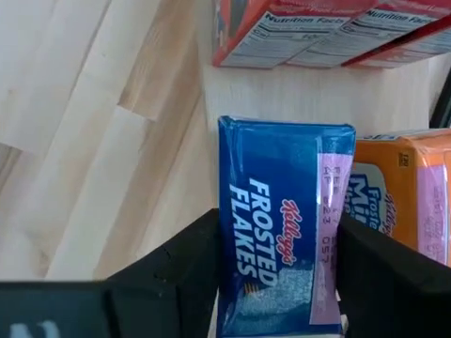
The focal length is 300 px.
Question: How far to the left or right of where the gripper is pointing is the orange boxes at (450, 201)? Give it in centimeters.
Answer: 6.7 centimeters right.

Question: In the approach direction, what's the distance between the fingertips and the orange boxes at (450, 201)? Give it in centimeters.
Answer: 0.7 centimeters.

